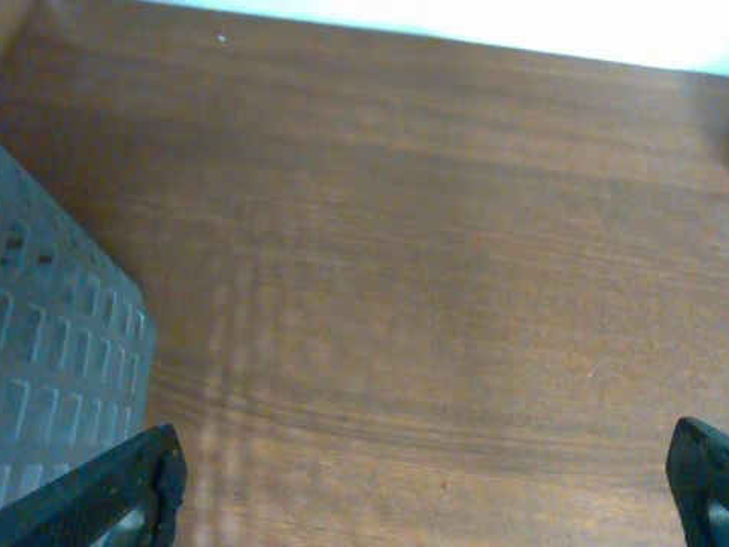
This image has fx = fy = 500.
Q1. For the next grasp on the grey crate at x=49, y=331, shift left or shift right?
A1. Left

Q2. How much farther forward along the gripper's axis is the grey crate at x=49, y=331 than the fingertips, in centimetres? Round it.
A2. 15 cm

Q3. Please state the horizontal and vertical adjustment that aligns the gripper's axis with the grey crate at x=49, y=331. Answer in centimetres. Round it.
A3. 21 cm left, 7 cm down

